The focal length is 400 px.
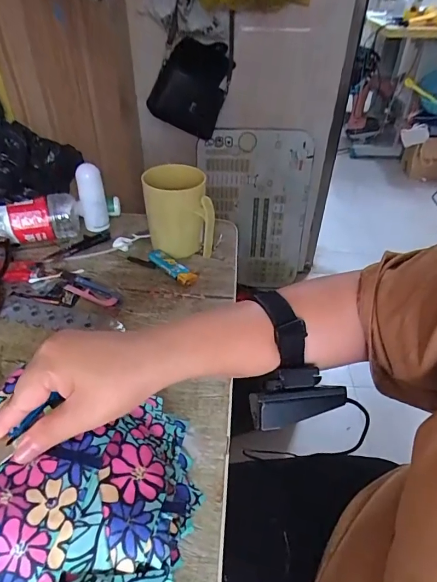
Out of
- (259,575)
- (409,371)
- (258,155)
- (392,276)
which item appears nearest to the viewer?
(409,371)

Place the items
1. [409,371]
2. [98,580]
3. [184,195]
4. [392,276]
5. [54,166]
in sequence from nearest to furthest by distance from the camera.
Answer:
[98,580] < [409,371] < [392,276] < [184,195] < [54,166]

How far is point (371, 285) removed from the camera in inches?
11.77

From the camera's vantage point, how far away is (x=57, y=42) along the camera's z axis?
670mm

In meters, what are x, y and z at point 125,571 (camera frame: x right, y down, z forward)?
(-0.055, 0.166, 0.224)

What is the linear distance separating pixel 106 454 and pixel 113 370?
59 millimetres

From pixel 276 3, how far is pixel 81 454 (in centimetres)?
127.0

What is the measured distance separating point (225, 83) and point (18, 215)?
913 millimetres

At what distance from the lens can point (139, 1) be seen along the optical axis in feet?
3.522

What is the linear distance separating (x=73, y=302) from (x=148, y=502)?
0.304 metres

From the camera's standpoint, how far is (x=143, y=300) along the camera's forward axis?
0.500 meters

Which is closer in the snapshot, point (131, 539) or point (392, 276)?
point (131, 539)

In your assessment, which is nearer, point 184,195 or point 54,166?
point 184,195

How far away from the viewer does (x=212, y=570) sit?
275 mm

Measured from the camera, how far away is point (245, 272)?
5.110 feet

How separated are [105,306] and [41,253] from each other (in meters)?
0.169

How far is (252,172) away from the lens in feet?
4.630

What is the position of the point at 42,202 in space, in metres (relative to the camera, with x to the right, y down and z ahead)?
(-0.247, -0.123, 0.563)

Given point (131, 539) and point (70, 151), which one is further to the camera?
point (70, 151)

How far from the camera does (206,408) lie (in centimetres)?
38.0

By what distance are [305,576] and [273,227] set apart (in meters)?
1.260

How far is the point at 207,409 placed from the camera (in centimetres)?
37.9

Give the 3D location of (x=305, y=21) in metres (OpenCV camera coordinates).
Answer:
(0.283, -0.879, 1.360)
